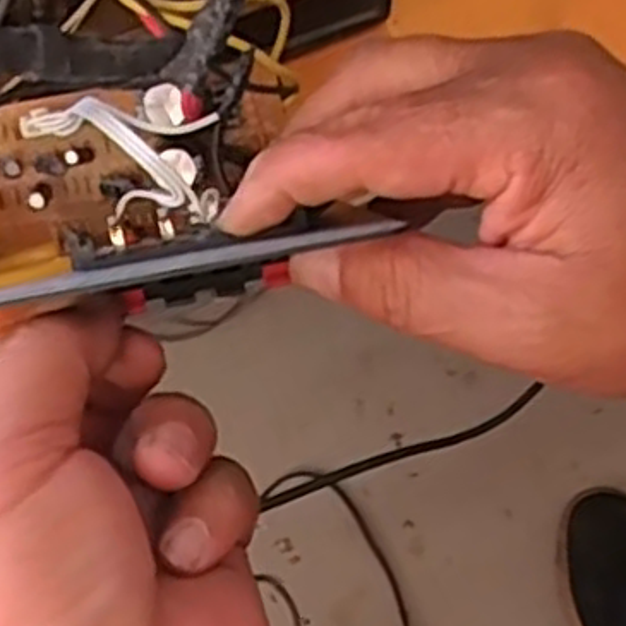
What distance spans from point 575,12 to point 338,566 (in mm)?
548

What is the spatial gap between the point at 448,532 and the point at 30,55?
2.136 ft

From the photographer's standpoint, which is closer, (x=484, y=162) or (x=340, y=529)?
(x=484, y=162)

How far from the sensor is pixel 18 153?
12.23 inches

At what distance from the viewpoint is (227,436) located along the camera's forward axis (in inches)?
31.65

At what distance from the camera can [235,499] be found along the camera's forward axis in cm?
24.4

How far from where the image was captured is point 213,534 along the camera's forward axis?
23.7cm

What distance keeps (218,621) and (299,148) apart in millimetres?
111

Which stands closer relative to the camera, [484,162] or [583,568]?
[484,162]

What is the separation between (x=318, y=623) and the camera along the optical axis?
806 mm

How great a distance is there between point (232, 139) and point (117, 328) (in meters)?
0.092

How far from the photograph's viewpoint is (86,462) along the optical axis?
215mm

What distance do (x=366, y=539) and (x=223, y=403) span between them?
0.546 feet

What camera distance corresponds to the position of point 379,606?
802mm

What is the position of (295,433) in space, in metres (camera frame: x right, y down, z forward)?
(-0.014, 0.099, 0.803)

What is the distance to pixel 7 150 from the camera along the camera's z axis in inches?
12.21

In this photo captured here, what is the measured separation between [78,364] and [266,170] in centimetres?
6.4

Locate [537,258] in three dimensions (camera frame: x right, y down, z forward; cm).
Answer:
(5.1, -1.2, 22.8)

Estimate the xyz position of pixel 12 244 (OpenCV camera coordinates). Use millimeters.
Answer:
(-94, -21, 316)

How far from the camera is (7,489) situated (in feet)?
0.656
